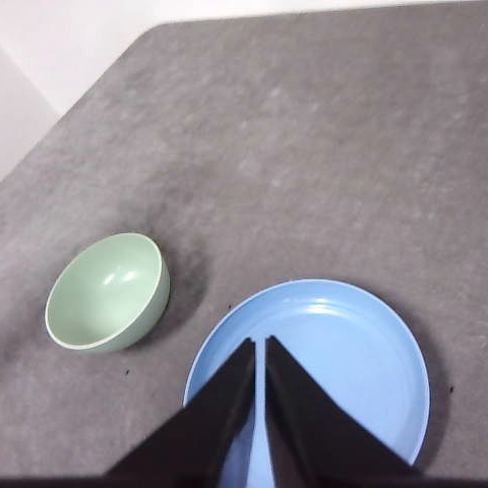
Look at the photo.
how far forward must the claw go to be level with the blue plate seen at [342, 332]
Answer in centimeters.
24.4 centimeters.
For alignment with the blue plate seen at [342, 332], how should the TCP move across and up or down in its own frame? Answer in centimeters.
Right: 7.4 centimeters, down: 14.9 centimeters.
